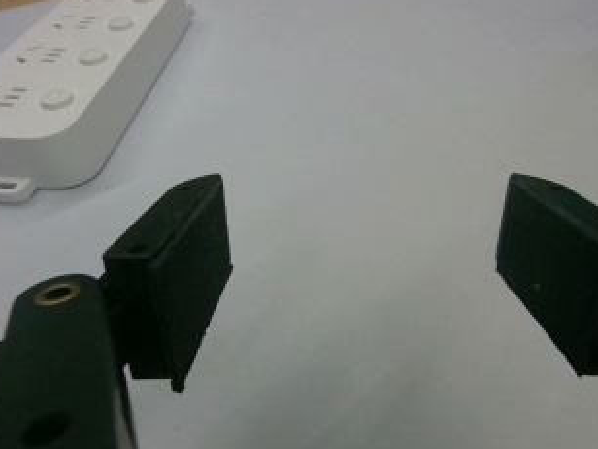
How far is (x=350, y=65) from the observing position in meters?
0.302

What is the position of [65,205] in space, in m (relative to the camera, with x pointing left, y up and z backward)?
(0.113, 0.010, -0.215)

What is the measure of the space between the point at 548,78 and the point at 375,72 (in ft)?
0.410

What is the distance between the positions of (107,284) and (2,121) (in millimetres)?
172

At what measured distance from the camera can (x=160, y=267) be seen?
75mm

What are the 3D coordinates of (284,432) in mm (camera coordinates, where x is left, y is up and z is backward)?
(5, -69, -141)

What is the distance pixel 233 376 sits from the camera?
0.509 ft

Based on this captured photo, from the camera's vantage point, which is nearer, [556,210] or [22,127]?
[556,210]

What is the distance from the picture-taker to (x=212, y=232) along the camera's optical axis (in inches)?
3.89

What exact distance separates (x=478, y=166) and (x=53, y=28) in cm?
26.7

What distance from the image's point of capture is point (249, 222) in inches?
8.03

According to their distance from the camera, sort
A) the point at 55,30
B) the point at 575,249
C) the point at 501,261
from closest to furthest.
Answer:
the point at 575,249 → the point at 501,261 → the point at 55,30

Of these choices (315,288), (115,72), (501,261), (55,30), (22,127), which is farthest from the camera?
(55,30)

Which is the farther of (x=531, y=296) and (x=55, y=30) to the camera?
(x=55, y=30)

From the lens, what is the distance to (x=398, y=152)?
235 mm

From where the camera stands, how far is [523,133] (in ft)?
0.804

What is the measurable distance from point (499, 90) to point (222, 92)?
188 mm

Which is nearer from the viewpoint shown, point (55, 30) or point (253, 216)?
point (253, 216)

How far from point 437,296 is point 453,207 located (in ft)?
0.181

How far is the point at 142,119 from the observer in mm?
260

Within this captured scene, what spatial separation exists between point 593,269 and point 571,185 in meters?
0.171

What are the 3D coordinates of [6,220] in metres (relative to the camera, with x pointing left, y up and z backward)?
(0.136, 0.002, -0.209)

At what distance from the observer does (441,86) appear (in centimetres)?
28.1
